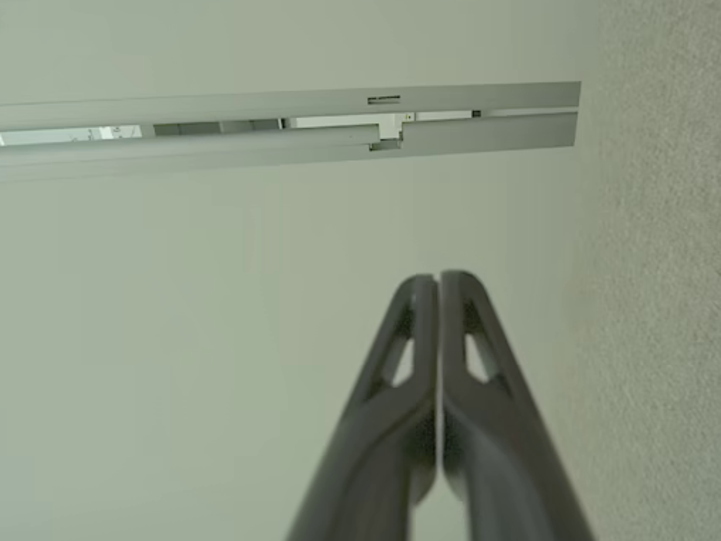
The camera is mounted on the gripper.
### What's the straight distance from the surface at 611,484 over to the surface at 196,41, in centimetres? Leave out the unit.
57.8

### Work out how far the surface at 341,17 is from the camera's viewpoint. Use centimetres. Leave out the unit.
70.5

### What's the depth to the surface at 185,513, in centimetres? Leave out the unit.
113.6

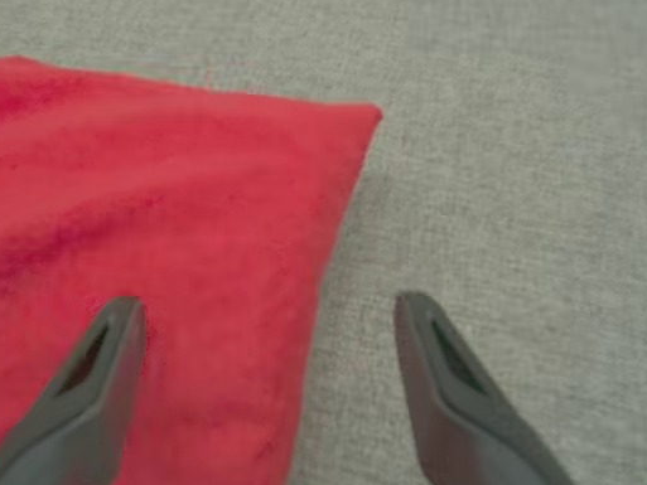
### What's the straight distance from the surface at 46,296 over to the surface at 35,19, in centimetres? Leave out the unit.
13.7

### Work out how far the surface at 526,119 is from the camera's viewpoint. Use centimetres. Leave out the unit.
19.2

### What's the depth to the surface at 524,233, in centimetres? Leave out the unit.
16.5

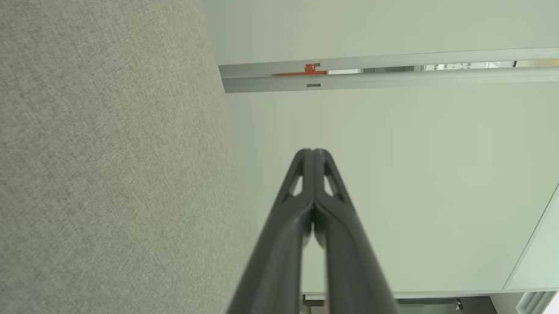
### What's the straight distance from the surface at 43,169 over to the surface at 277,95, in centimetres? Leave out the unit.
64.4

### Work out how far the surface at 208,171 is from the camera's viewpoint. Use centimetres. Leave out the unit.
35.8

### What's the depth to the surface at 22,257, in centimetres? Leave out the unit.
15.3

